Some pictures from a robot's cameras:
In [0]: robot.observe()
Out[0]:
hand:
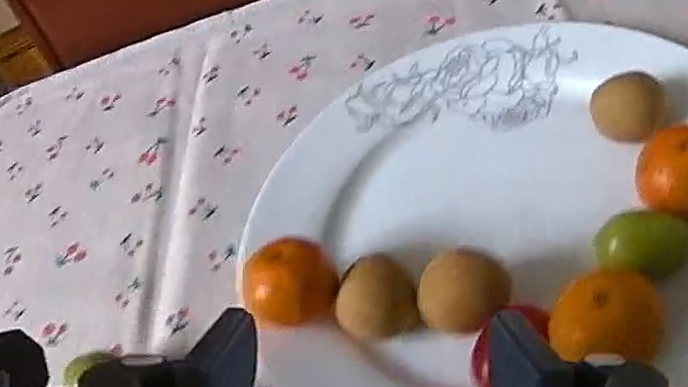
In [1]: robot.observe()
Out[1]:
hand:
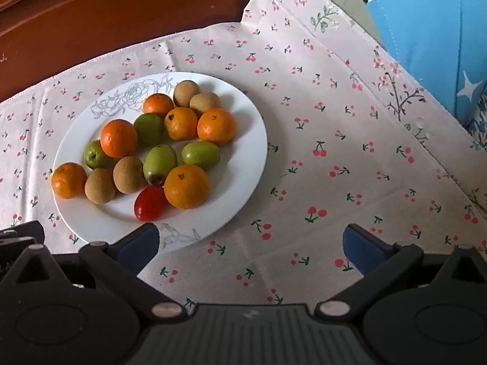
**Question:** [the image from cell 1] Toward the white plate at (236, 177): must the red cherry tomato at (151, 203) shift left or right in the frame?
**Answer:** right

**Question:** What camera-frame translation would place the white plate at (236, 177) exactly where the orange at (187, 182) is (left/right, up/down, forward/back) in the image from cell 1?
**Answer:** 3.3 cm left, then 0.2 cm down, then 2.7 cm back

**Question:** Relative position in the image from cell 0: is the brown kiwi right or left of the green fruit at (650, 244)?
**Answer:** left

